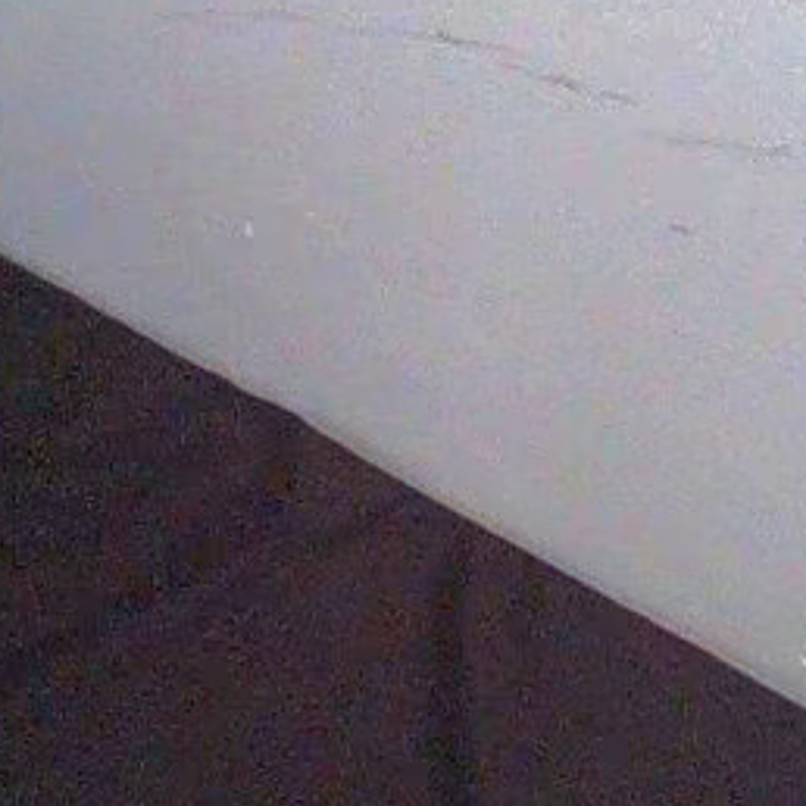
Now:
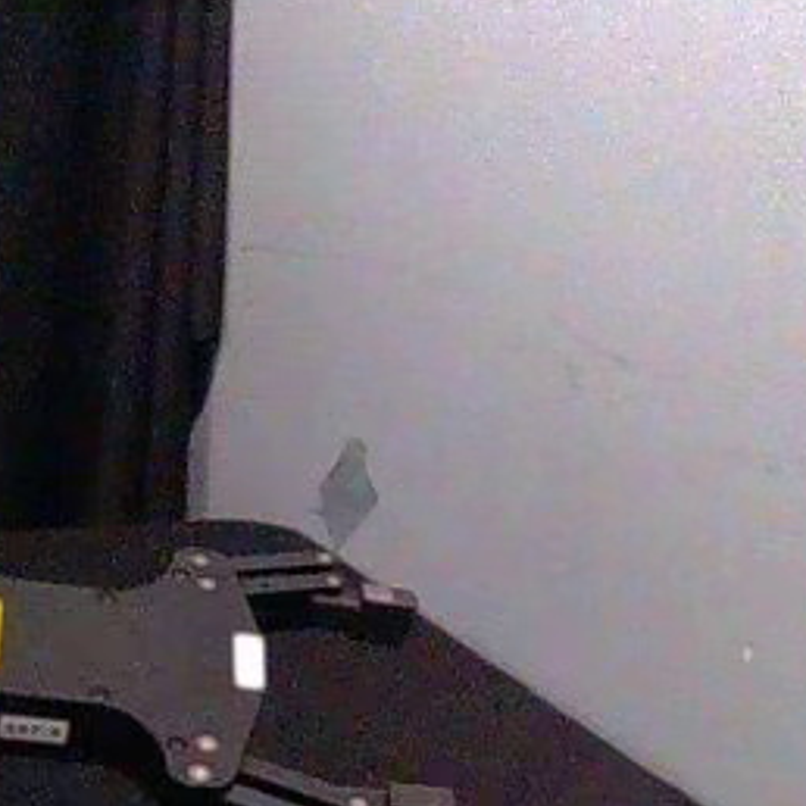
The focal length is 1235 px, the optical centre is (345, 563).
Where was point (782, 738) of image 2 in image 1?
[289, 310]
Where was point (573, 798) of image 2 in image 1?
[105, 402]
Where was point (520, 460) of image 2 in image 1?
[14, 49]
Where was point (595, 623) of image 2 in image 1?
[117, 218]
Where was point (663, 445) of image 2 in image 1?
[137, 13]
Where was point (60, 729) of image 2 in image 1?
out of view
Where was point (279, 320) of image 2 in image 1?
out of view
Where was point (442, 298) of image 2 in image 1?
out of view
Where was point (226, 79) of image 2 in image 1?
out of view
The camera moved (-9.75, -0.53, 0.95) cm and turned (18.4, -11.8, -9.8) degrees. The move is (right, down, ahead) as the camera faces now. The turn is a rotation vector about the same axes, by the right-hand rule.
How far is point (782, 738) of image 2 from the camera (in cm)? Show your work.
Match in image 1: (289, 310)
Lens distortion: small
Corrected for the turn = (289, 310) rotated by (-18.4, 11.8, 9.8) degrees = (555, 726)
Shift in x = 555 - 782 = -227 px
Pixels from centre = 555 - 345 = 210 px
Depth = (focal length * move right - pixels from centre * move ahead) / shift = (1235 * (-9.75) - 210 * 0.95) / (-227) = (-12041.25 - 199.5) / (-227) = -12240.75 / (-227) = 53.9 cm
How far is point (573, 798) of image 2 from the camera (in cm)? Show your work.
Match in image 1: (105, 402)
Lens distortion: small
Corrected for the turn = (105, 402) rotated by (-18.4, 11.8, 9.8) degrees = (359, 785)
Shift in x = 359 - 573 = -214 px
Pixels from centre = 359 - 345 = 14 px
Depth = (focal length * move right - pixels from centre * move ahead) / shift = (1235 * (-9.75) - 14 * 0.95) / (-214) = (-12041.25 - 13.3) / (-214) = -12054.55 / (-214) = 56.3 cm
